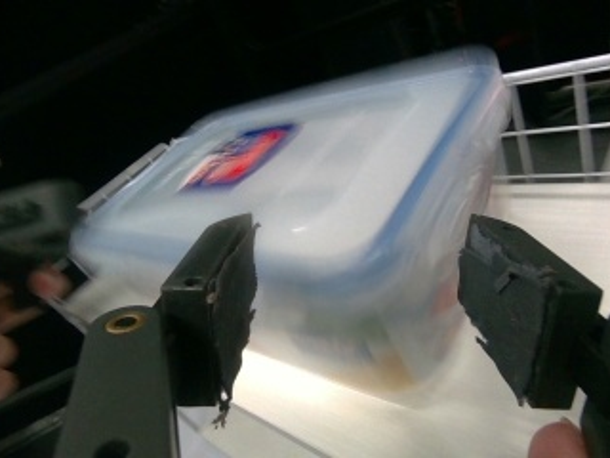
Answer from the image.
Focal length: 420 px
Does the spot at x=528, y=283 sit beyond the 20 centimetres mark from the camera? No.
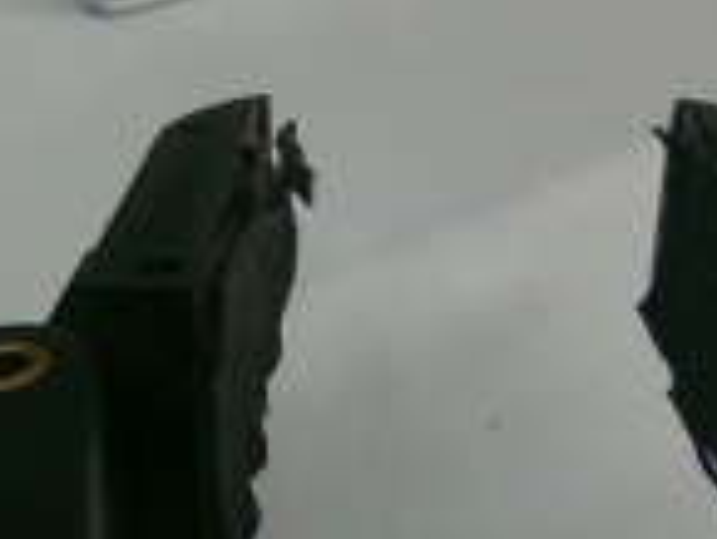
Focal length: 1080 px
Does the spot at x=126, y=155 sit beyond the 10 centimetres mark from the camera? Yes.
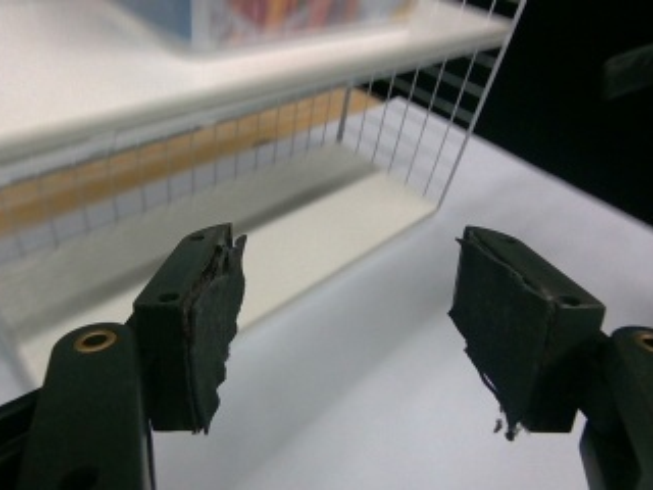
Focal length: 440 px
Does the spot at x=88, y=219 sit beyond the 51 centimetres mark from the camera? No.
